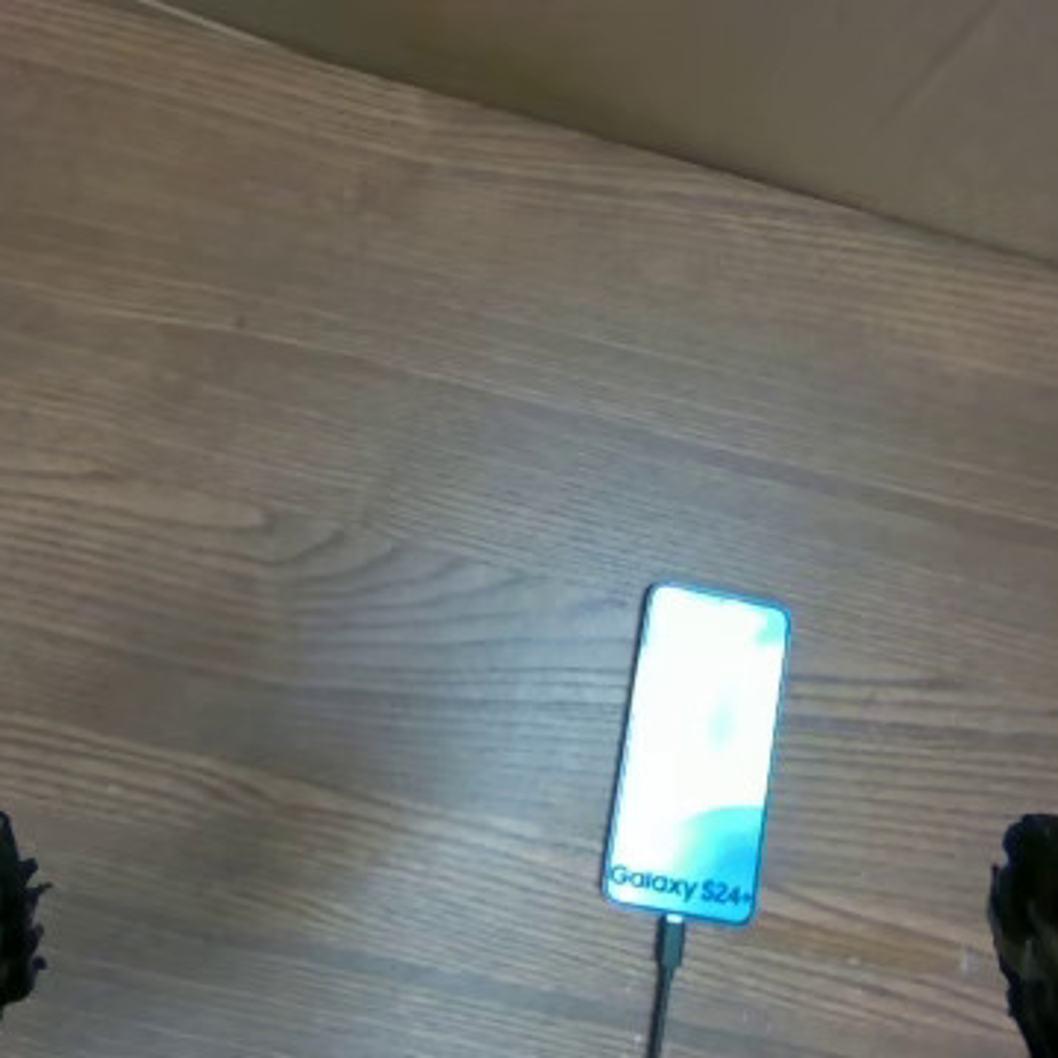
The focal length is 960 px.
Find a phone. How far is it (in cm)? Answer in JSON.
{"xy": [715, 636], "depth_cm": 48.6}
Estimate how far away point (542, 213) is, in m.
0.528
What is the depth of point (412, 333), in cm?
50.5
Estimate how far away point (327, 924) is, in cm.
44.5
